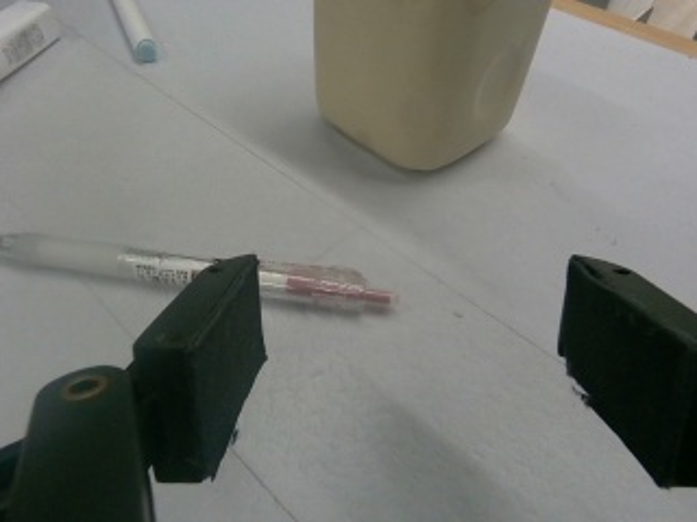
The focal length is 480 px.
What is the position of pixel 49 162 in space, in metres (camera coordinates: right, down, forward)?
(-0.133, -0.044, 0.215)

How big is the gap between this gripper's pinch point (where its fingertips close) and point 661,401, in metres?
0.056

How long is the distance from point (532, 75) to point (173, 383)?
0.976ft

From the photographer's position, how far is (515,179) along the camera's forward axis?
0.727 ft

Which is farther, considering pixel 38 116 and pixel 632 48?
pixel 632 48

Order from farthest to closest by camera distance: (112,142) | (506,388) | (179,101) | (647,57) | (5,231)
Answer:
(647,57)
(179,101)
(112,142)
(5,231)
(506,388)

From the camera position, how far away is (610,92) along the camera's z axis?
28.4cm

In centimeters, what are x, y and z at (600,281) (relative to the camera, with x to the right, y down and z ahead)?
(4.8, 0.4, 8.7)

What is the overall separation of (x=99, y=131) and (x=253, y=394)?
163 millimetres

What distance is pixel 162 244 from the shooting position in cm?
18.6

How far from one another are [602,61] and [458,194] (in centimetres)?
18.8

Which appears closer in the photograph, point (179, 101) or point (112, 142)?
point (112, 142)

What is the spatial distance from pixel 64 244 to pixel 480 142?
0.181 m

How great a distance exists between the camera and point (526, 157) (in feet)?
0.768

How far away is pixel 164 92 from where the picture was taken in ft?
0.845

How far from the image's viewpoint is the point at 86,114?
0.241 m

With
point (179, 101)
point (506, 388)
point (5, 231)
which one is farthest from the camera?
point (179, 101)

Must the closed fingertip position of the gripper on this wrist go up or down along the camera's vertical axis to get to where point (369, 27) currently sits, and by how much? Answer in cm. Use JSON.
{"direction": "up", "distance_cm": 9.7}

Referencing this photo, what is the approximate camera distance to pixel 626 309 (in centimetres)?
7.8

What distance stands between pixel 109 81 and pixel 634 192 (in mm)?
278

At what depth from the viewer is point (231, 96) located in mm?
259

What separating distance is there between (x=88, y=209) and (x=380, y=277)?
12.2cm

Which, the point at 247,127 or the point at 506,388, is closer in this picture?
the point at 506,388

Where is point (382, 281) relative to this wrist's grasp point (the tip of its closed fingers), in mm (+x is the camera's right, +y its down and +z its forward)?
(-1, 1, 66)

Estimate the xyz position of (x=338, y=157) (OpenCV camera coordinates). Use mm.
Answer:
(-4, -49, 226)

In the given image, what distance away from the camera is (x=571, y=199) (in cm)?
21.5

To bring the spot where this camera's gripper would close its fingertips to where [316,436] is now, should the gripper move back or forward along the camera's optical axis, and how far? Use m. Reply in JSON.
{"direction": "forward", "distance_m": 0.027}
